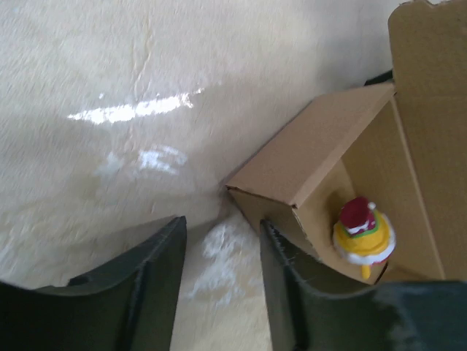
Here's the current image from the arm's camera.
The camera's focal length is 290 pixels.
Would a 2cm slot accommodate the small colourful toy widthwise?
Nope

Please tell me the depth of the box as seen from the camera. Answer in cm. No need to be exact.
~17cm

